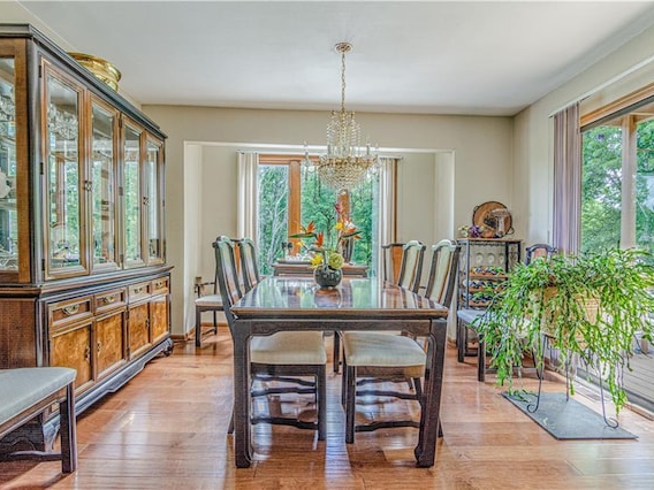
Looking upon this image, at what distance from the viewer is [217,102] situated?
13.7 ft

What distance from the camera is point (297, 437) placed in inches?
90.6

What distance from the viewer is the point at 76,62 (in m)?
2.34

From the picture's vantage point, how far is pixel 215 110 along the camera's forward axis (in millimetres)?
4309

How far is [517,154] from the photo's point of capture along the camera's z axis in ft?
14.4

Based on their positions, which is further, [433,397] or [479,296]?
[479,296]

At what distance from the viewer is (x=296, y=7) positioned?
2.44 m

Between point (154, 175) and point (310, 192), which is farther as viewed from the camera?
point (310, 192)

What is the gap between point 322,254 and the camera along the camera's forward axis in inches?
115

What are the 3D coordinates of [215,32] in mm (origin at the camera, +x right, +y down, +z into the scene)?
(-775, -1481, 2733)

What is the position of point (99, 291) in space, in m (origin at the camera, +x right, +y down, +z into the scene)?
(-1.51, 0.31, 2.60)

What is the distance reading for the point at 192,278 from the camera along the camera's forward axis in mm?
4793

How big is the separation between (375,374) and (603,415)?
1511mm

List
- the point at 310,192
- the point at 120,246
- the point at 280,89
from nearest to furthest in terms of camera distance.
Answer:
the point at 120,246 → the point at 280,89 → the point at 310,192

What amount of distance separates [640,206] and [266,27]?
2975mm

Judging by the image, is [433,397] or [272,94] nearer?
[433,397]

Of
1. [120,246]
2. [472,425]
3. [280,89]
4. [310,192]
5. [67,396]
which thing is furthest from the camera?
[310,192]

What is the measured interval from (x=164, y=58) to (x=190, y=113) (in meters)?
1.18

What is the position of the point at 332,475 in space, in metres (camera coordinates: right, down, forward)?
(0.03, 1.14, 1.93)

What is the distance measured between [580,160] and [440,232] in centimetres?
188

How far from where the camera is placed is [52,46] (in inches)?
83.1

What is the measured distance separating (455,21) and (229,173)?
3405 mm

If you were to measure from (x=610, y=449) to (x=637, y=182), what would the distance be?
1901 mm
